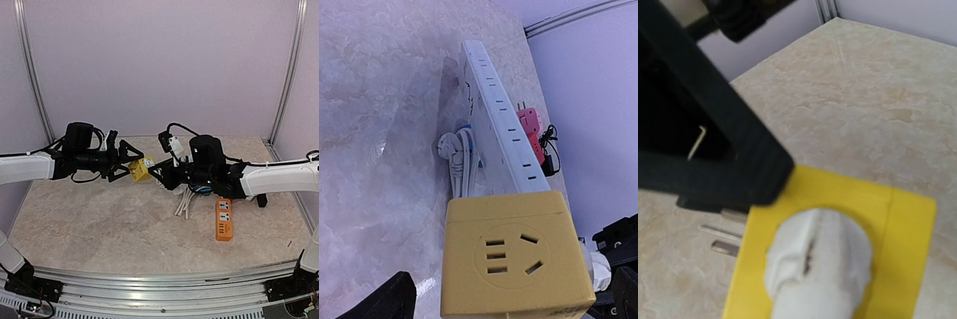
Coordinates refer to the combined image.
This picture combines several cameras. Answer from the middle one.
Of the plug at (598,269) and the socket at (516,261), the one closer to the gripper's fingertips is the socket.
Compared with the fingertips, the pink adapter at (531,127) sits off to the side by 43 mm right.
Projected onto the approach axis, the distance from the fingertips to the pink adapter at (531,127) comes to 395 mm.
